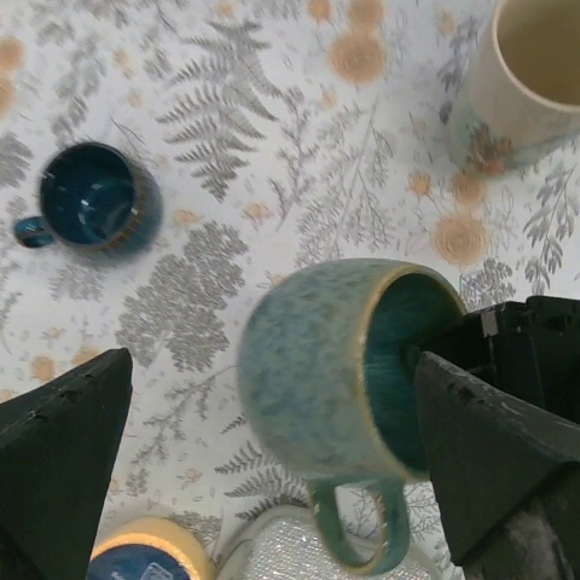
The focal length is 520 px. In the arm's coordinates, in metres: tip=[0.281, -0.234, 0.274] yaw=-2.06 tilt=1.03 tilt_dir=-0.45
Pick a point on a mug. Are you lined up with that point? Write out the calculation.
Mug: at (336, 323)
Where the gripper would land if lowered straight down: (282, 365)
Error right in the picture ≈ 0.022 m
Error up in the picture ≈ 0.016 m
Picture right, in the arm's axes = (cos(yaw), sin(yaw)) = (cos(-2.06), sin(-2.06)) = (-0.470, -0.883)
Picture up, in the arm's axes = (-sin(yaw), cos(yaw)) = (0.883, -0.470)
Move = error right · picture right + error up · picture up = 0.022 · (-0.470, -0.883) + 0.016 · (0.883, -0.470) = (0.004, -0.027) m
New position = tip + move = (0.281, -0.234) + (0.004, -0.027) = (0.285, -0.261) m
Distance to move = √(0.004² + (-0.027)²) = 0.027 m
Lined up (within 0.02 m)? 0.027 ≥ 0.02, so no
